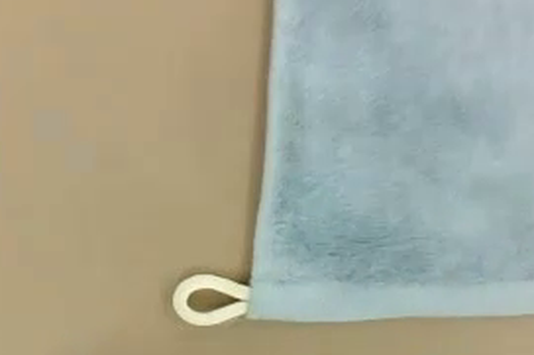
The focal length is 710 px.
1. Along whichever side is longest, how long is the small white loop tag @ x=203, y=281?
0.031 m
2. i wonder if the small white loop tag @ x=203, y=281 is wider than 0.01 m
yes
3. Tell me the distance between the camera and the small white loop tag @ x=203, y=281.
0.291 m
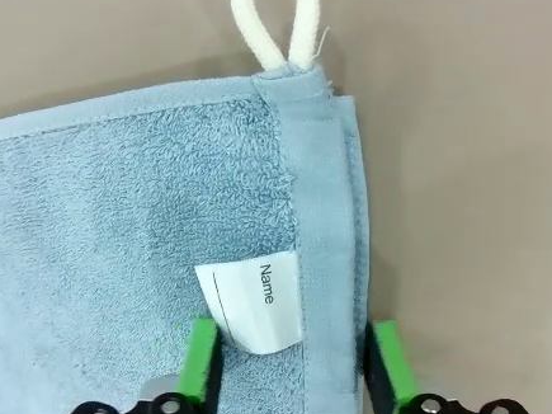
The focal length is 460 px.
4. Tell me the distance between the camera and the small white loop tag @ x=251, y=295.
0.132 m
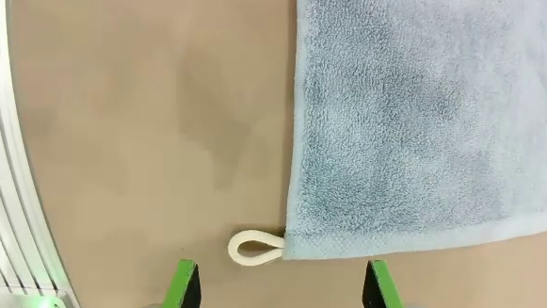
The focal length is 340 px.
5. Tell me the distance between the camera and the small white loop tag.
0.187 m
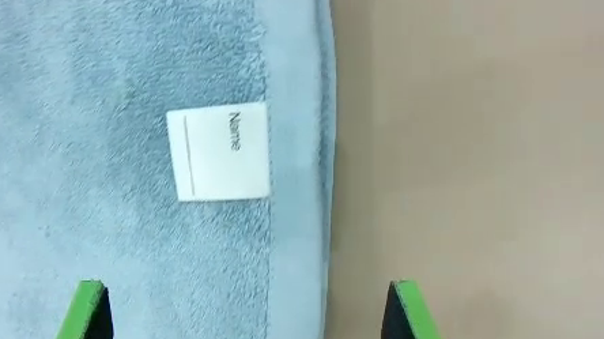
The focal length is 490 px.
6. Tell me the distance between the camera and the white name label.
0.166 m
